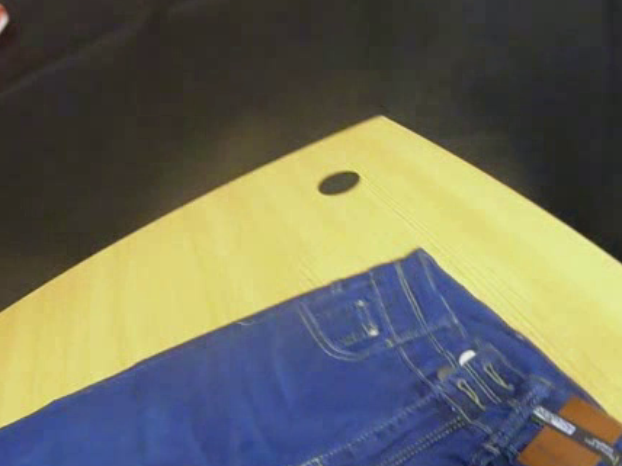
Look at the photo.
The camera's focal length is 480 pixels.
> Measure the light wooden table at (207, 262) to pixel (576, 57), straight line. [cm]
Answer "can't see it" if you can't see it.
Around 61.6 centimeters.
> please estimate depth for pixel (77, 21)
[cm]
About 42.5 centimeters.
